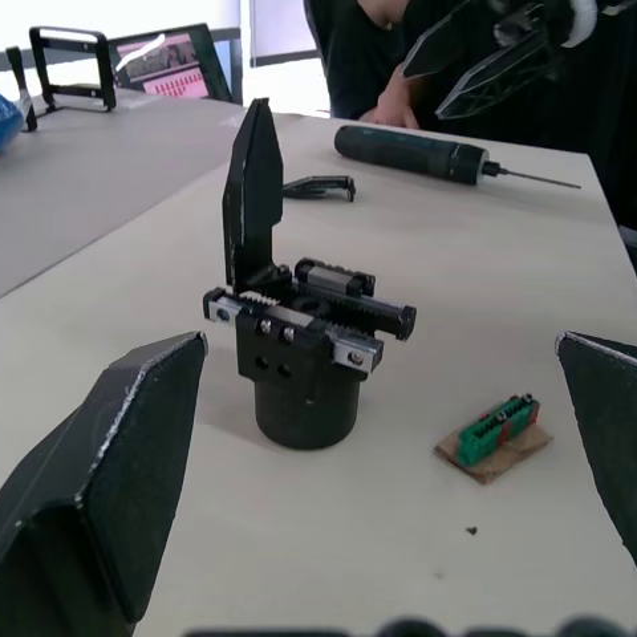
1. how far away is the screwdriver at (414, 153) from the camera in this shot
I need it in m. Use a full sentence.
From the viewpoint of this photo, the screwdriver at (414, 153) is 0.564 metres away.
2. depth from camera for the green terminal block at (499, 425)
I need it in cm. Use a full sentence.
From where the picture was taken, the green terminal block at (499, 425) is about 23.0 centimetres away.
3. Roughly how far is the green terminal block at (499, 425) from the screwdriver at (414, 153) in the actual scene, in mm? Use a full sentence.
The straight-line distance between the green terminal block at (499, 425) and the screwdriver at (414, 153) is 400 millimetres.
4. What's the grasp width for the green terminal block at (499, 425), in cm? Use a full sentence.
The width of the green terminal block at (499, 425) is 1.5 centimetres.
